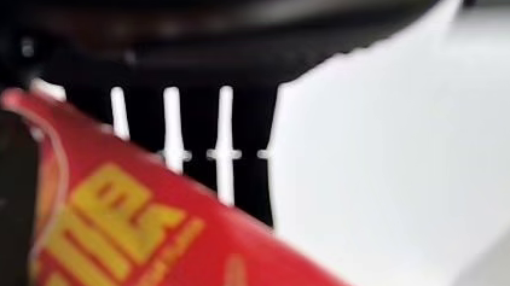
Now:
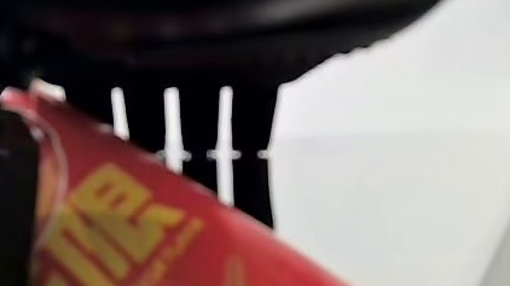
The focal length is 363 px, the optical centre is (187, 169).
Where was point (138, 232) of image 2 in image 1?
moved
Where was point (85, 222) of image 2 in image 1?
moved
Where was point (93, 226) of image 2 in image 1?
moved
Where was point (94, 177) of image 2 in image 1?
moved
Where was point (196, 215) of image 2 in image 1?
moved
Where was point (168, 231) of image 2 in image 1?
moved
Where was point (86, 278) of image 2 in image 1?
moved
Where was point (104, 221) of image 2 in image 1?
moved
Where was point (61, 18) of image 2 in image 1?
on the gripper
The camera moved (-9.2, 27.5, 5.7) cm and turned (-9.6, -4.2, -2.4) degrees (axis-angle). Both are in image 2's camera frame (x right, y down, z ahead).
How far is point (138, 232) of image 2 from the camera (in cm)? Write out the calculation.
Match in image 1: it moved, so can't triangulate
Depth by eye ≈ 7.7 cm
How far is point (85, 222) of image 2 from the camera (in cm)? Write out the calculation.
Match in image 1: it moved, so can't triangulate
Depth by eye ≈ 7.8 cm
